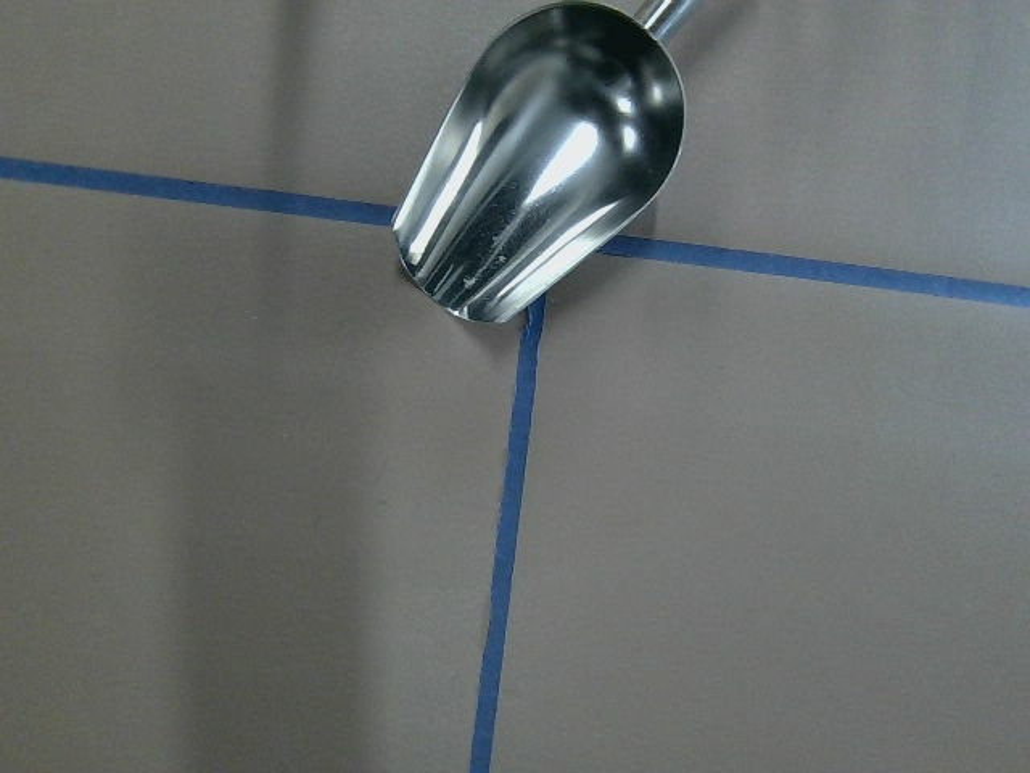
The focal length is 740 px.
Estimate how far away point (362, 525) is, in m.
0.367
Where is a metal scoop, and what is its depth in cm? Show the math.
Location: (556, 144)
Edges: (460, 92), (649, 200)
Apparent span = √((649 - 460)² + (200 - 92)²) = 218 px
True span ≈ 9.7 cm
Distance = focal length × true span / apparent span = 740 × 9.7 / 218 = 32.9 cm
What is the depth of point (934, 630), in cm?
38.4
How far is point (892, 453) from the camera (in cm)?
37.9
